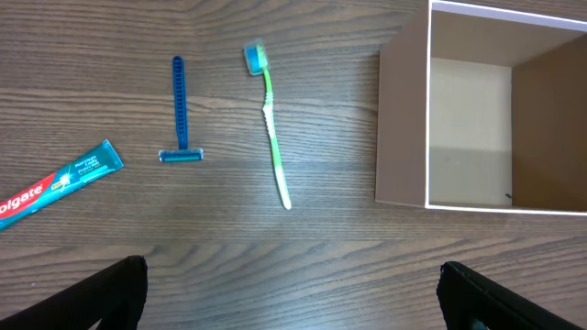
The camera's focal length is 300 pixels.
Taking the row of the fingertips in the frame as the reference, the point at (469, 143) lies above it.
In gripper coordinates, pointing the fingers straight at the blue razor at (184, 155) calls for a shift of 11 centimeters left and 5 centimeters down.
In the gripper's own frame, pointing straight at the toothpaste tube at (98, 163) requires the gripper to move down.
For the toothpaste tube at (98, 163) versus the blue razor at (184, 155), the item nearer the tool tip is the blue razor.
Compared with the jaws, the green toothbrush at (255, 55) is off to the left.
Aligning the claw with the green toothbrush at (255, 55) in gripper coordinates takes 4 centimeters left and 4 centimeters up.
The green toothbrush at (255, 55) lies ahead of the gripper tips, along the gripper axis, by 28 centimeters.
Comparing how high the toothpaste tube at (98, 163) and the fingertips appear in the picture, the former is higher.
